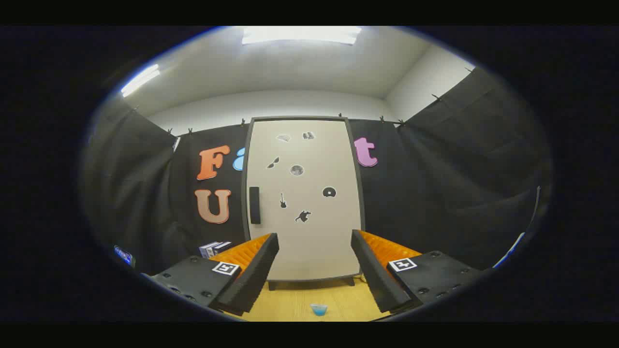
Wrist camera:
Which is further into the scene, point (225, 205) or the dark vertical handle near (255, 205)? Use a full sentence. Answer: Measured from the camera, the farther of point (225, 205) and the dark vertical handle near (255, 205) is point (225, 205).
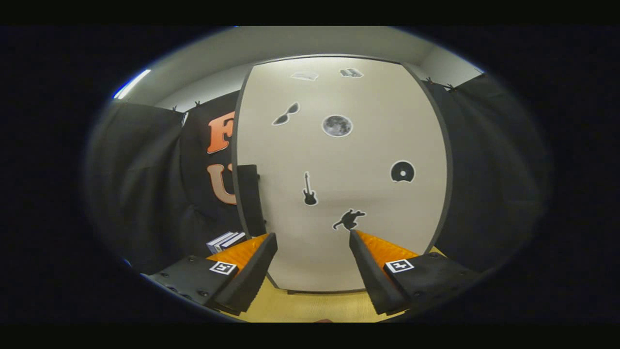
Which is further into the scene, point (211, 112) or point (191, 250)? Use a full sentence. Answer: Measured from the camera, the farther of point (211, 112) and point (191, 250) is point (211, 112).
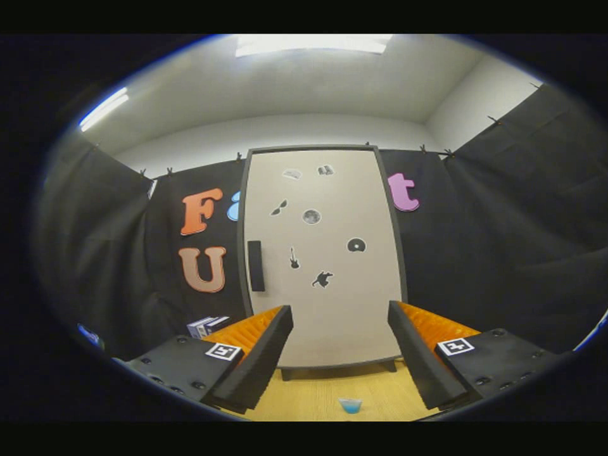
Which is further into the scene, point (422, 182) or the tall pale cabinet near (324, 253)? Use a full sentence. Answer: Measured from the camera, the farther of point (422, 182) and the tall pale cabinet near (324, 253) is point (422, 182).
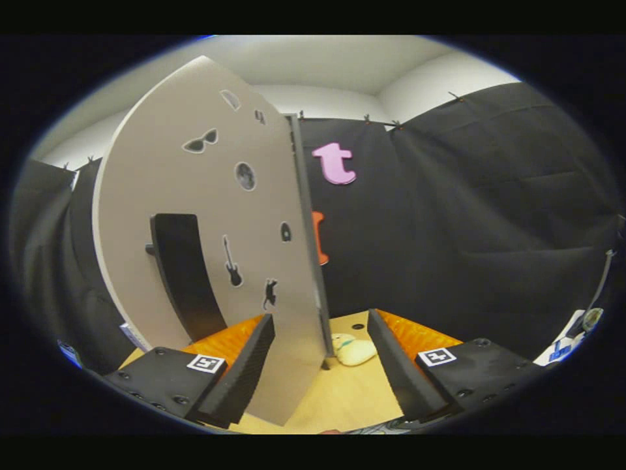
Which is further into the scene, point (407, 169) or point (489, 220)? Use a full sentence. Answer: Measured from the camera, the farther of point (407, 169) and point (489, 220) is point (407, 169).
